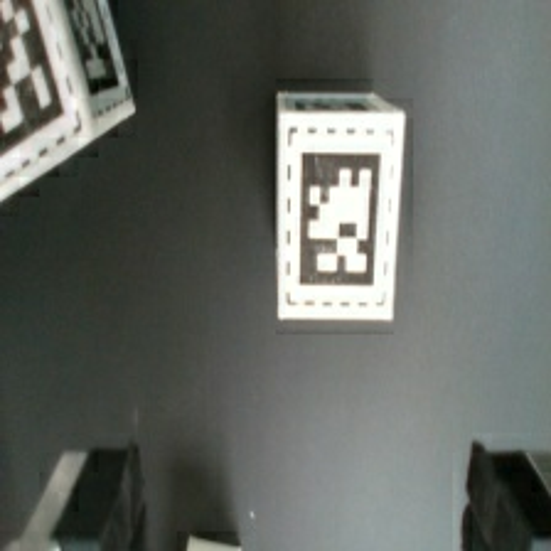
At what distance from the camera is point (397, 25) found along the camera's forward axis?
120mm

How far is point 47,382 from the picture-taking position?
0.139 metres

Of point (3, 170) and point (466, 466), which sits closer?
point (3, 170)

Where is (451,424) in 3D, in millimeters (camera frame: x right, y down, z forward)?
(64, 32, 146)

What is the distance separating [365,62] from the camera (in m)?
0.122

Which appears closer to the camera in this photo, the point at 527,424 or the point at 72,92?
the point at 72,92

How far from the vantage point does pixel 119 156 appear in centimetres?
12.6

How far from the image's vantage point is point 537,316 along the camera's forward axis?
0.139 meters

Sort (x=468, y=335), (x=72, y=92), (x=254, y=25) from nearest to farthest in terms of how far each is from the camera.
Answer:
1. (x=72, y=92)
2. (x=254, y=25)
3. (x=468, y=335)

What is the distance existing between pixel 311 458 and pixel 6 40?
0.118 meters

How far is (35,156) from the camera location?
9.5 cm

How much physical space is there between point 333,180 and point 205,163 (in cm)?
4.8

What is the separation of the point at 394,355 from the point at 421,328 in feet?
0.036

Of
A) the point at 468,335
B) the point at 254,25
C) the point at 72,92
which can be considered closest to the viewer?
the point at 72,92

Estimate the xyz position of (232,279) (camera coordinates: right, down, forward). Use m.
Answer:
(-0.016, 0.002, 0.134)

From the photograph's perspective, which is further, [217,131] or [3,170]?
[217,131]

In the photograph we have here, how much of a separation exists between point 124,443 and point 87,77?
0.079 meters

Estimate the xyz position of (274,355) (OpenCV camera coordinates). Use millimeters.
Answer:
(-2, 17, 140)

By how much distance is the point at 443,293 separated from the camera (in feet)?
0.448

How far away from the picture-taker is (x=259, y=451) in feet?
0.481

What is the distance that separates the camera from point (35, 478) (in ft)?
0.480

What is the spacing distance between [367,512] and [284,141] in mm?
97
